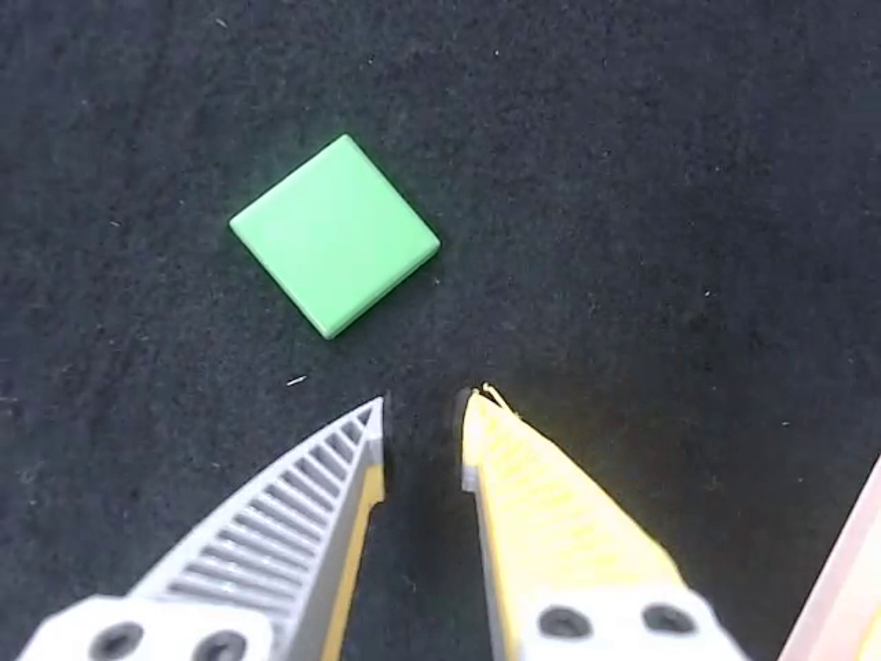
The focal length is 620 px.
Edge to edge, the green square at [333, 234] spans 34 millimetres.
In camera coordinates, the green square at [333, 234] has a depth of 139 millimetres.
